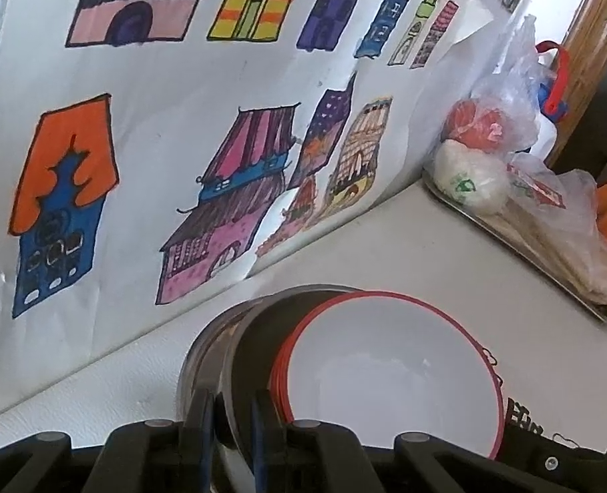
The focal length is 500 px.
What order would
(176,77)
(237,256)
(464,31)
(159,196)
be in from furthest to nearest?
(464,31) > (237,256) > (159,196) > (176,77)

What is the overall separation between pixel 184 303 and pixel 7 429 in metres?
0.121

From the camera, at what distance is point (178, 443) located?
0.330 feet

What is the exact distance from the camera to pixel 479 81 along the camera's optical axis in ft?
1.858

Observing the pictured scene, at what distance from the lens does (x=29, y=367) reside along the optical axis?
0.178m

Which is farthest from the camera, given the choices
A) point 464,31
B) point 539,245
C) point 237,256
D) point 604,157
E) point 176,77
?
point 604,157

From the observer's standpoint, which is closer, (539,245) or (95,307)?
(95,307)

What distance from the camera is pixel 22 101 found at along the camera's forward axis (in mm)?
110

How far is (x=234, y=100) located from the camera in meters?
0.192

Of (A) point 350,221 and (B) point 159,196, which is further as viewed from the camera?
(A) point 350,221

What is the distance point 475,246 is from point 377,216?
0.417ft

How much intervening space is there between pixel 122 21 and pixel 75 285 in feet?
0.337

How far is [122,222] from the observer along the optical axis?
180mm

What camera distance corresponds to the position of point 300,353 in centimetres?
17.4

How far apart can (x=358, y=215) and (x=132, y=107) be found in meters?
0.305

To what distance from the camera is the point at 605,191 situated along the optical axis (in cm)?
83.5

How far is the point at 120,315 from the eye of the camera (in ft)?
0.714

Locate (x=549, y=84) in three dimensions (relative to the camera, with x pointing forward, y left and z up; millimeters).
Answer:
(559, -318, 208)

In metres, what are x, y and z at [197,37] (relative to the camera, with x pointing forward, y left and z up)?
(0.151, 0.032, 0.069)

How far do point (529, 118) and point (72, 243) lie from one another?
21.72 inches

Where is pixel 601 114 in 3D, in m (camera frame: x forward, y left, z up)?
(0.795, -0.563, 0.253)

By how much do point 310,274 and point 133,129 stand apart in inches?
8.23

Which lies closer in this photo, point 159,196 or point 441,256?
point 159,196
